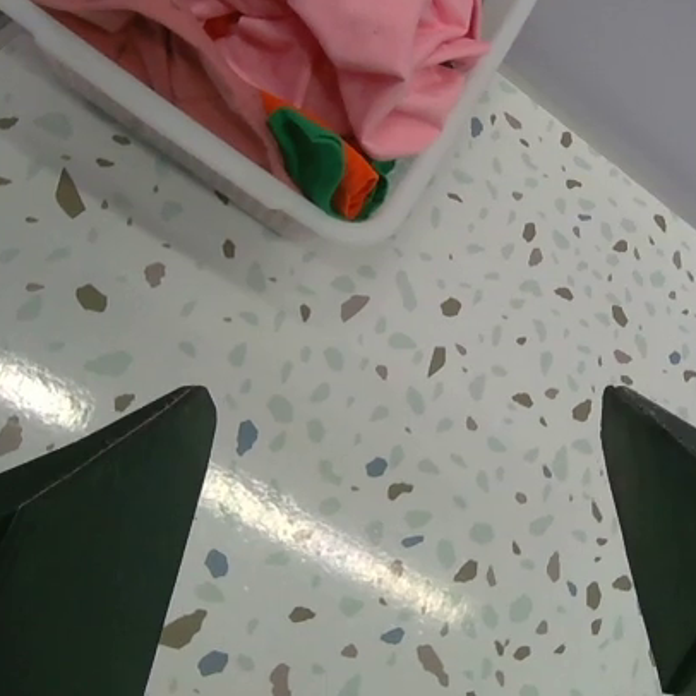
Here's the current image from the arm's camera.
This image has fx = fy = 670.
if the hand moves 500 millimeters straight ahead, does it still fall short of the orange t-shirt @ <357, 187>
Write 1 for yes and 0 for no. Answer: 0
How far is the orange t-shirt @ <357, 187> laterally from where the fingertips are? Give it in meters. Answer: Left: 0.036 meters.
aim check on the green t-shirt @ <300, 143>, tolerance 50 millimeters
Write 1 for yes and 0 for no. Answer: 0
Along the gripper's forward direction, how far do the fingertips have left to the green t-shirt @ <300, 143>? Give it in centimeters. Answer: 20.1 centimeters.
